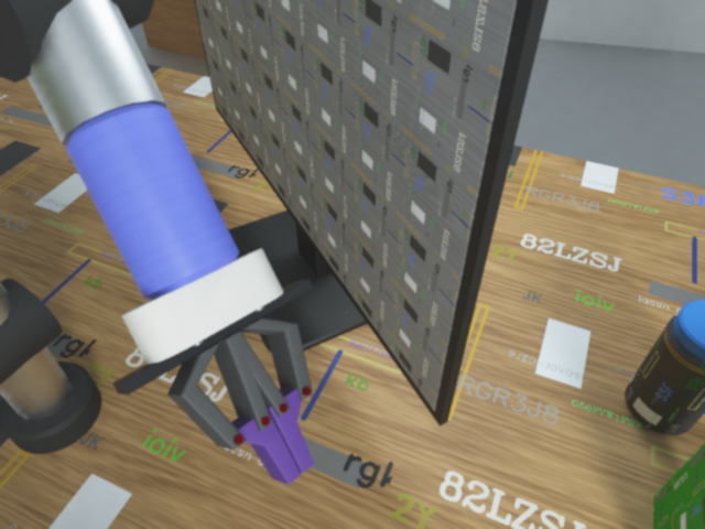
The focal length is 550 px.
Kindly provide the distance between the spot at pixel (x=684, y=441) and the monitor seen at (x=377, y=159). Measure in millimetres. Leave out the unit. 408
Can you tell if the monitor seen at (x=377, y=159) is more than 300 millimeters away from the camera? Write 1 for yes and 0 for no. 1
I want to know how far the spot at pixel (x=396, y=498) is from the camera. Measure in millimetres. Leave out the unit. 484
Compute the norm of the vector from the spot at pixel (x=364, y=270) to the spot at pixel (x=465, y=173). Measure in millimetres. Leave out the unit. 200
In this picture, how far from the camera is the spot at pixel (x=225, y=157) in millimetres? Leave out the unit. 853
